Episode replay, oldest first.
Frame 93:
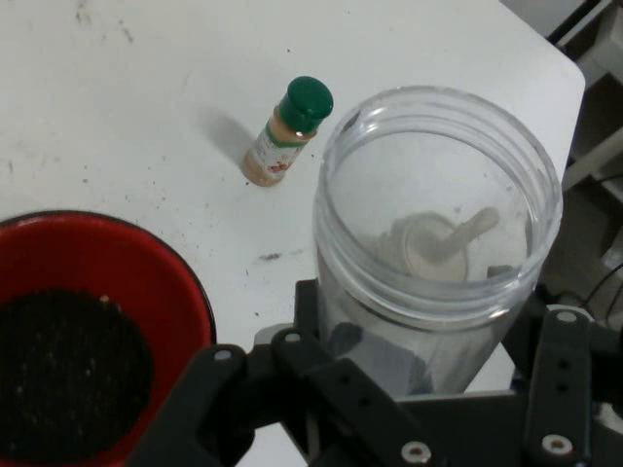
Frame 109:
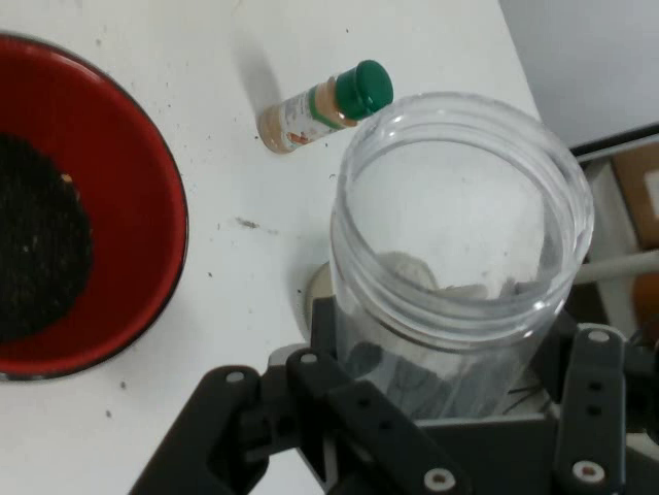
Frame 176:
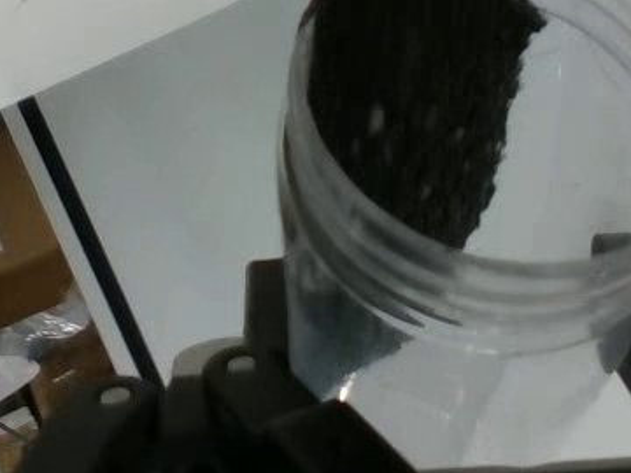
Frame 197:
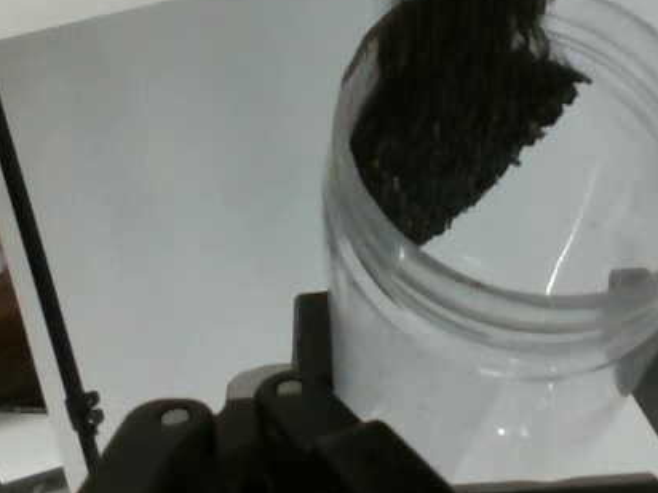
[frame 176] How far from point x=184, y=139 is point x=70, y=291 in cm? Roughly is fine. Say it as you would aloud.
thirty-four centimetres
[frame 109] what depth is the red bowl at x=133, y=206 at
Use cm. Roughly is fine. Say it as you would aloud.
thirty-three centimetres
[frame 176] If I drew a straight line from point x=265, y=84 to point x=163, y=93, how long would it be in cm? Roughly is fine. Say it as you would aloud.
eleven centimetres
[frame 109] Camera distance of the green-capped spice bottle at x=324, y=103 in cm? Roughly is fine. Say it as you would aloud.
forty-two centimetres
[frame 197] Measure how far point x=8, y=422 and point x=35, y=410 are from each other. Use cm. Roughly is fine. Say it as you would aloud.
eight centimetres
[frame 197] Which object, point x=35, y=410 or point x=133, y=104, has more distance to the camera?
point x=35, y=410
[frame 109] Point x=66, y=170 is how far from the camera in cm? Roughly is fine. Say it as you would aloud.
thirty-three centimetres
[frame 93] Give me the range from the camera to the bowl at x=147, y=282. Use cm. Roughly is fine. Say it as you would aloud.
thirty-seven centimetres
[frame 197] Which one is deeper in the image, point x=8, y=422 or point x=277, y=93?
point x=8, y=422
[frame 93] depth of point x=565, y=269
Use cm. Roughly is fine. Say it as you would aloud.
one hundred forty-eight centimetres
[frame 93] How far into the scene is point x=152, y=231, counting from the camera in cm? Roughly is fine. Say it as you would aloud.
forty-three centimetres
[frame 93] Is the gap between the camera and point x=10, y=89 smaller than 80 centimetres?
yes
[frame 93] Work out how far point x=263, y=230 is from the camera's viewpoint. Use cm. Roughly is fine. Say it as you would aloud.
forty-seven centimetres
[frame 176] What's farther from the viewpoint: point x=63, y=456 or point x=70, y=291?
point x=70, y=291
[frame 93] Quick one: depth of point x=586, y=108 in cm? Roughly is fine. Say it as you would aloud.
one hundred forty-seven centimetres
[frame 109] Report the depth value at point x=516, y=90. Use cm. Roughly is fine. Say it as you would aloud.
eighty-two centimetres
